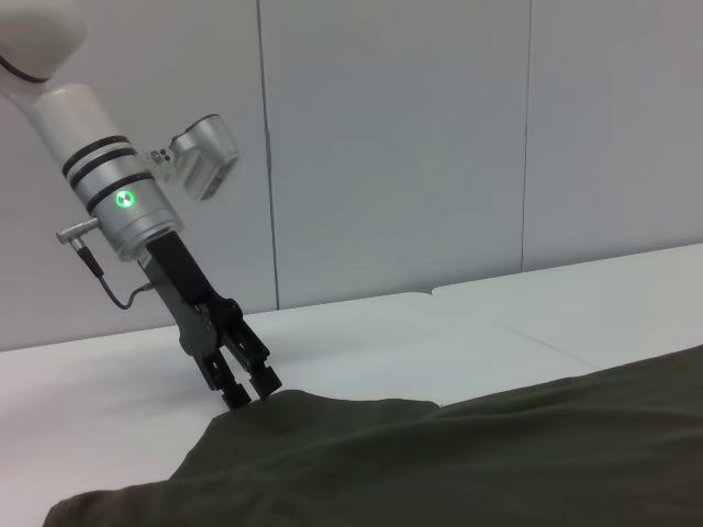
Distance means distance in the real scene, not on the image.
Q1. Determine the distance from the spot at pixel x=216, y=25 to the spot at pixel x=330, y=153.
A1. Roughly 20 centimeters

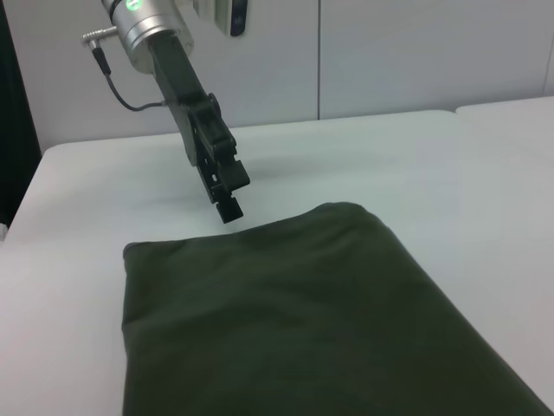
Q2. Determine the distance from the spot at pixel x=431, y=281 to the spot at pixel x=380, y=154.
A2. Roughly 30 centimeters

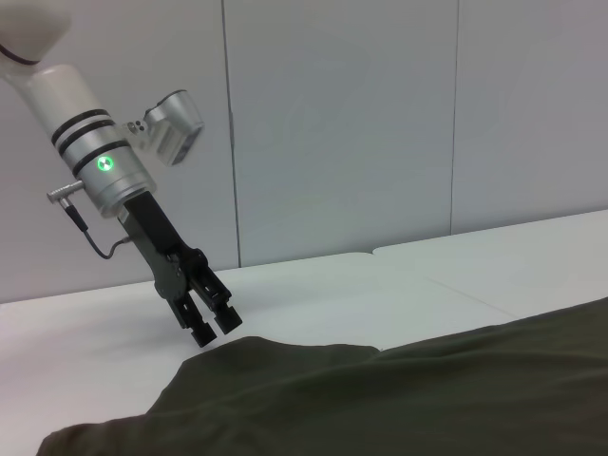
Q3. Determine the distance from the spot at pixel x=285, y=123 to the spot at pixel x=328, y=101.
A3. Roughly 8 centimeters

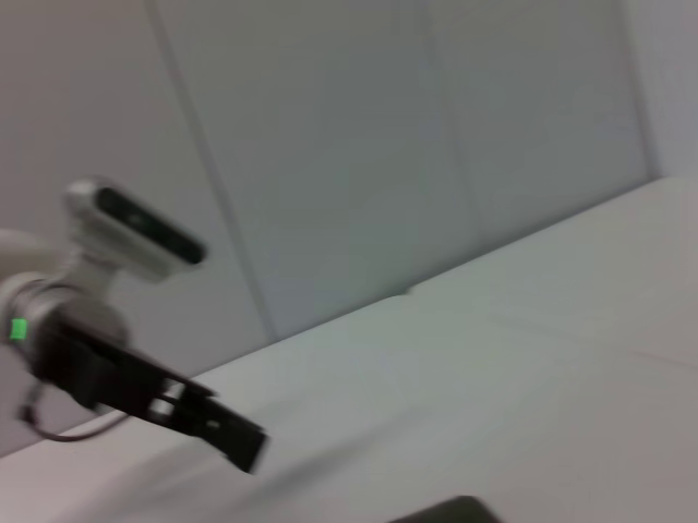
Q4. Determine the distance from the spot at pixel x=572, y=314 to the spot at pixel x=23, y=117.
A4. Roughly 66 centimeters

